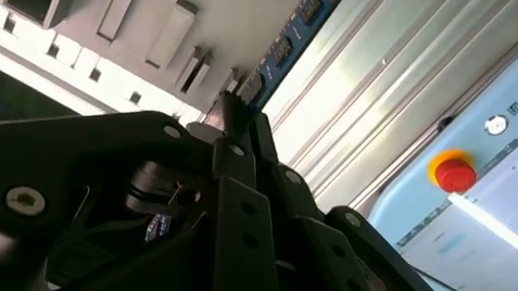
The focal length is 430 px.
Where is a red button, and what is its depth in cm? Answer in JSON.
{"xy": [456, 176], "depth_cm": 34.7}
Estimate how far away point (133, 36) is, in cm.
34.8
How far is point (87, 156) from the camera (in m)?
0.09
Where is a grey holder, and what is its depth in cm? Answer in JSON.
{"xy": [47, 7], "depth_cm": 32.7}
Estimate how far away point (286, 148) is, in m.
0.40
